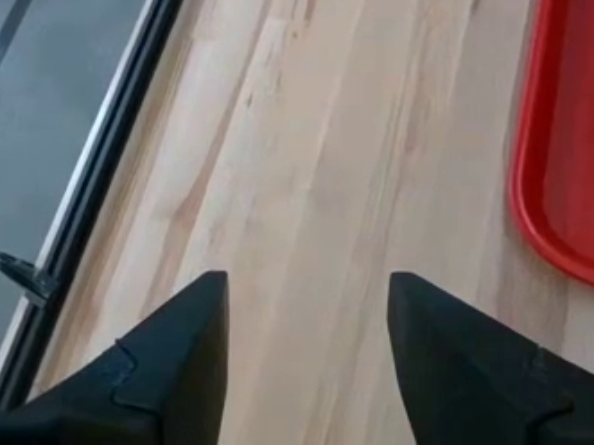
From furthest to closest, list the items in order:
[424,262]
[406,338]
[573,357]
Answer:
[424,262] → [573,357] → [406,338]

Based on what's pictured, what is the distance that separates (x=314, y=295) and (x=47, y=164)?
4.769 feet

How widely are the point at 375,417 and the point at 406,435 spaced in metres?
0.022

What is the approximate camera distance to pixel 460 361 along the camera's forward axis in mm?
77

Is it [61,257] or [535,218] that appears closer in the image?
[535,218]

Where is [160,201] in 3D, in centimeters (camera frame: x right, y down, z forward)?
(-11.7, -1.8, 49.1)

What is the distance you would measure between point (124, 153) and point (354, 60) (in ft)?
0.720

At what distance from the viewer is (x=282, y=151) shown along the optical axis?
47.6cm

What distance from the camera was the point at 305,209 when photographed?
1.487 feet

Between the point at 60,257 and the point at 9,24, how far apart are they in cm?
179.7

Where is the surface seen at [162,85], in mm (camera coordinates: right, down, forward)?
(-126, -129, 534)

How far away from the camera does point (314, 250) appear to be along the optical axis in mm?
440

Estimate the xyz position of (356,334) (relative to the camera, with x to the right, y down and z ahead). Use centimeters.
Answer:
(4.0, 7.8, 41.0)

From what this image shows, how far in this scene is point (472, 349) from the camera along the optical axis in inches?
2.99

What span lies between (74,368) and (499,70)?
0.407 metres

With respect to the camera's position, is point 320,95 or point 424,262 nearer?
point 424,262

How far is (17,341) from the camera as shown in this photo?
457mm

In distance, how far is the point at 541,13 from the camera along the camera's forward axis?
1.437 ft

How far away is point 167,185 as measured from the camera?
495 millimetres

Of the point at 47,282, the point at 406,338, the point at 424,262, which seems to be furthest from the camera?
the point at 47,282

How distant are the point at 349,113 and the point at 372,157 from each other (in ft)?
0.147

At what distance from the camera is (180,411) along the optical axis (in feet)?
0.222
